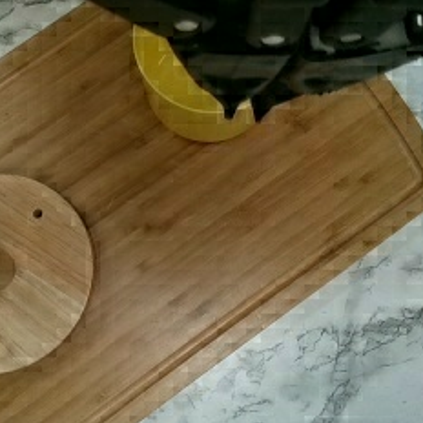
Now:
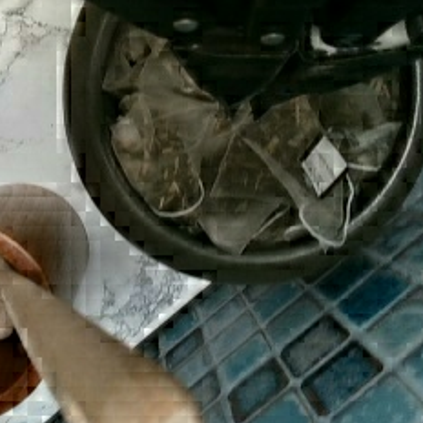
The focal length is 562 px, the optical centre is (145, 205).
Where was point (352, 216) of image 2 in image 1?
out of view
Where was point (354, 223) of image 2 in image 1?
out of view
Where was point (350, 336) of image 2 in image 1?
out of view
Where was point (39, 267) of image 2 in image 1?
out of view
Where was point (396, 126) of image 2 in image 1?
out of view
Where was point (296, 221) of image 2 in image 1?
out of view
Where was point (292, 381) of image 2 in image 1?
out of view
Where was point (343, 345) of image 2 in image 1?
out of view
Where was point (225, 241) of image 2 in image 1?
out of view
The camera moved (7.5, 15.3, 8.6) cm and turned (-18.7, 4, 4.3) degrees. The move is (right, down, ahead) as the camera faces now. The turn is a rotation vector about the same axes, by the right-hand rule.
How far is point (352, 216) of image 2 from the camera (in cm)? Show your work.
Same point in image 1: out of view, so can't triangulate
Depth by eye ~ 23.2 cm
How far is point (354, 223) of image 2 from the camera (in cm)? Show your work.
Same point in image 1: out of view, so can't triangulate
Depth by eye ~ 23.3 cm
